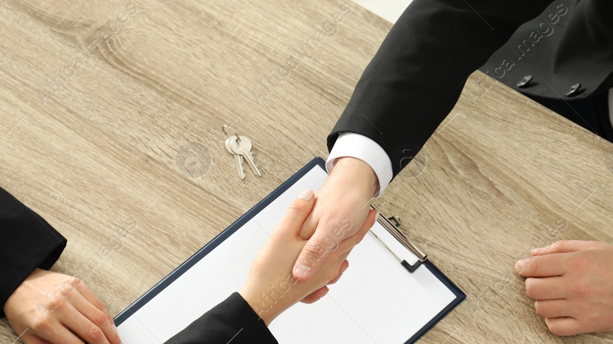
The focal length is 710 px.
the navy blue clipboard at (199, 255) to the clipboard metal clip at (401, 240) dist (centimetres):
22
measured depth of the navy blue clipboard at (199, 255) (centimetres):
78
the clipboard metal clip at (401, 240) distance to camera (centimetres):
79
